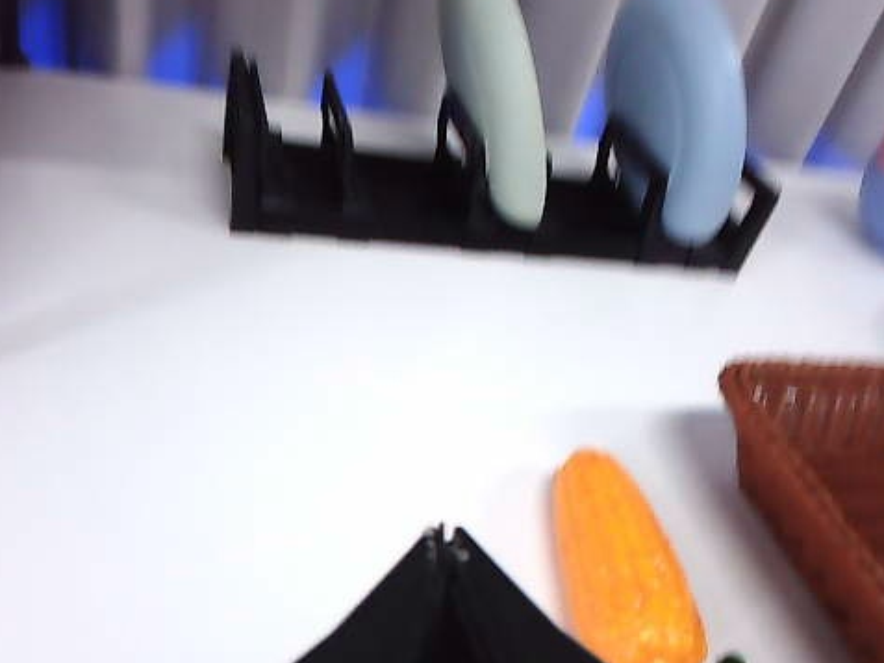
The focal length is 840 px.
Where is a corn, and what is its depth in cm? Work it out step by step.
Location: (627, 569)
Opposite edges: (560, 602), (673, 546)
Size in pixels = sqrt((673 - 560)^2 + (602 - 546)^2) = 126 px
Real size: about 5.6 cm
Distance from the camera = focal length * real size / size in pixels = 840 * 5.6 / 126 = 37.3 cm
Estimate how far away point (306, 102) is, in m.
0.732
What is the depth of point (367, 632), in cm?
9.5
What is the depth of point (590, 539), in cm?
37.4
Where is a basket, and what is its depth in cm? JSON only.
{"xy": [877, 499], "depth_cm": 48.1}
